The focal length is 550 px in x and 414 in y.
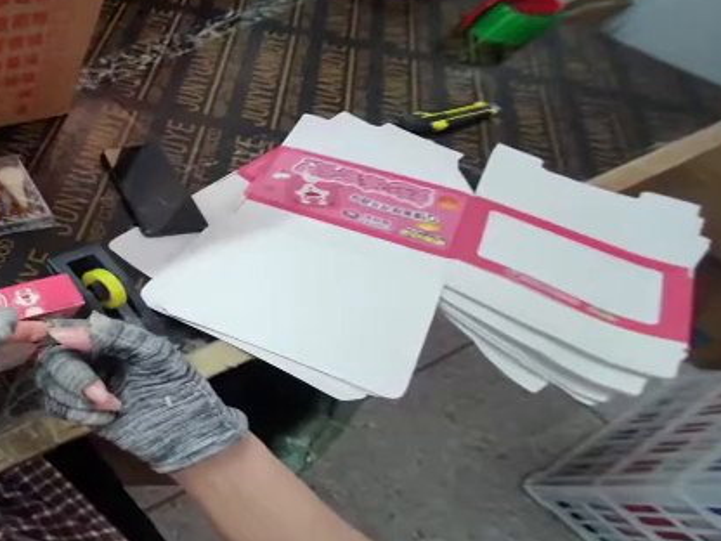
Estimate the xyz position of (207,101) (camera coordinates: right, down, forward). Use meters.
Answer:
(-0.145, -0.267, 0.697)

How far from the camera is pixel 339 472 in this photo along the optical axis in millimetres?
1263

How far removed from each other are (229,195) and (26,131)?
236 mm

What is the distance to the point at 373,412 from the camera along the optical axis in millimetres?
1329

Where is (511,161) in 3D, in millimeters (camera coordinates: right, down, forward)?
(138, -153, 800)

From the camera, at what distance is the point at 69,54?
50.0 cm

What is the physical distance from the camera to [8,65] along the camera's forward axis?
0.449 meters

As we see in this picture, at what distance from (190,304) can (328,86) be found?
17.94 inches

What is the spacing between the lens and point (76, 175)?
0.547 meters

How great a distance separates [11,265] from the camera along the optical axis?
460 millimetres

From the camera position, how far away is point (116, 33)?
695mm

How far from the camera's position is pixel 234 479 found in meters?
0.307

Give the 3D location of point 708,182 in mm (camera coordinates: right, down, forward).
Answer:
(553, -222, 1633)

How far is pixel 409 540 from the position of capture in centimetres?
128.6
